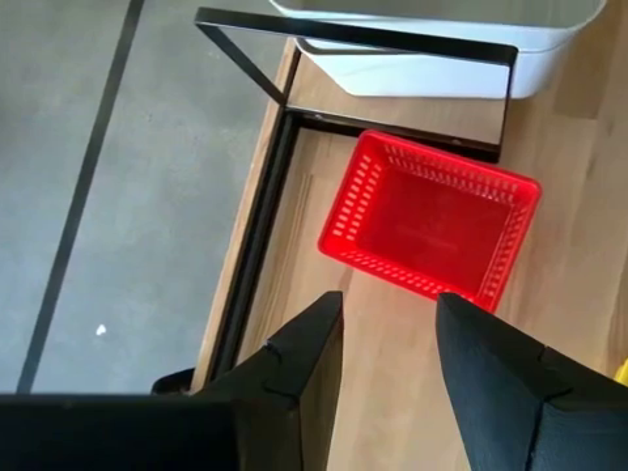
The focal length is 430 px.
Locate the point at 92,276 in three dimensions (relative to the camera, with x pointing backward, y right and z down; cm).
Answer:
(-165.4, -81.6, 15.3)

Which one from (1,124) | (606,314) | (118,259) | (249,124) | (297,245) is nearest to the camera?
(606,314)

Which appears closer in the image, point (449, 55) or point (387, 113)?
point (449, 55)

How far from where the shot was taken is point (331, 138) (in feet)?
1.42

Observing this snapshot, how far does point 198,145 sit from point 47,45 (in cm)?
96.2

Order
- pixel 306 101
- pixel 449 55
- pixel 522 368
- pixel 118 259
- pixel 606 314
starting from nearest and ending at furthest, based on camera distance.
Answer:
pixel 522 368, pixel 449 55, pixel 606 314, pixel 306 101, pixel 118 259

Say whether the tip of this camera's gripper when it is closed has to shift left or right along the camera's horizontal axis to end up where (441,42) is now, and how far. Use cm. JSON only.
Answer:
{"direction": "right", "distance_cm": 4.6}

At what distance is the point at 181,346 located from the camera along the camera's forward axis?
4.821 feet

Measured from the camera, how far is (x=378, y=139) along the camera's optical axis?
355mm

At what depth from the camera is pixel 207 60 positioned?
159.7cm

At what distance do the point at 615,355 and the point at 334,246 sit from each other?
246 mm

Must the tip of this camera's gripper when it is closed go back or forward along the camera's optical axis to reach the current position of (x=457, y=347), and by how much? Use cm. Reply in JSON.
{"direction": "back", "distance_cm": 2.1}

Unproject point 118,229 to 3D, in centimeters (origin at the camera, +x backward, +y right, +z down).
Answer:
(-164.0, -71.5, -2.1)

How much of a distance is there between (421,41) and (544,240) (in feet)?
0.70

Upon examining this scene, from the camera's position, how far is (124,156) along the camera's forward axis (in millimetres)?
1678

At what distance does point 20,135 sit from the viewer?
1910 millimetres

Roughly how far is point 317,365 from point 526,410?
0.03 m

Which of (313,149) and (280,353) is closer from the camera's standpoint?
(280,353)

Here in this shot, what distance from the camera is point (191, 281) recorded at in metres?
1.49

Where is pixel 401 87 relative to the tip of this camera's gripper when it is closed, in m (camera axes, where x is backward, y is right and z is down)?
(-0.225, 0.048, -0.138)

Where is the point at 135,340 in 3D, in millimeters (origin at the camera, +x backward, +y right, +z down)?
(-1542, -619, 368)

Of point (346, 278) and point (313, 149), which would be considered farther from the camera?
point (313, 149)

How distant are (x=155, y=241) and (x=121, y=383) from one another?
0.51m

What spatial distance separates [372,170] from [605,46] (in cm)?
23.0

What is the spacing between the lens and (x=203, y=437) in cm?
3.6

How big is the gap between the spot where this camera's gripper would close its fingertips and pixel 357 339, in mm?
299

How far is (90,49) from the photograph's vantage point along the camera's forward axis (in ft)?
6.03
